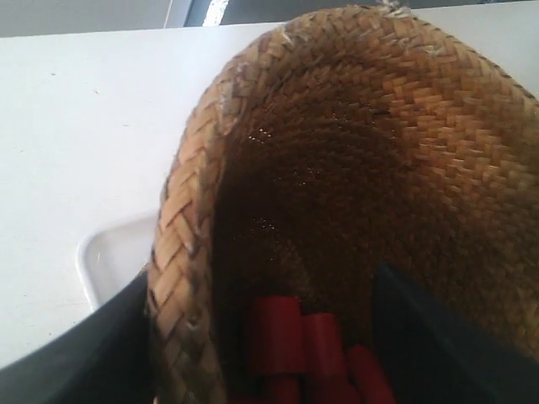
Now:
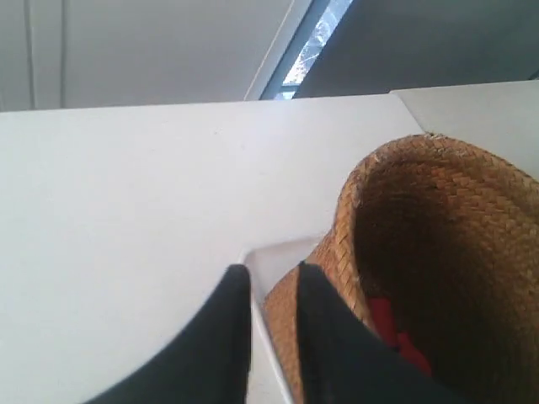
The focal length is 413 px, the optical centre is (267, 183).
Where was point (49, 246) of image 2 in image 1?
out of view
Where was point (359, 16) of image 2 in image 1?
out of view
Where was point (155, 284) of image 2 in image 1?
out of view
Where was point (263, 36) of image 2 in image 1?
out of view
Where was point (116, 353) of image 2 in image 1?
out of view
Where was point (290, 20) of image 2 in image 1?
out of view
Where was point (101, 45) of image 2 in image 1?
out of view
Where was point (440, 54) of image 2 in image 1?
out of view
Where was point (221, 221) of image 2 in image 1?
[52, 201]
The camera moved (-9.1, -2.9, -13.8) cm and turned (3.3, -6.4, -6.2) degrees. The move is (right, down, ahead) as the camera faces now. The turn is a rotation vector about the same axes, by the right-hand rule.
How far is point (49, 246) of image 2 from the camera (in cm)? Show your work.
In image 1: out of view, so can't triangulate
Estimated depth ≈ 42.8 cm
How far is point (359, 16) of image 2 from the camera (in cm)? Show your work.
In image 1: out of view, so can't triangulate
Estimated depth ≈ 109.8 cm
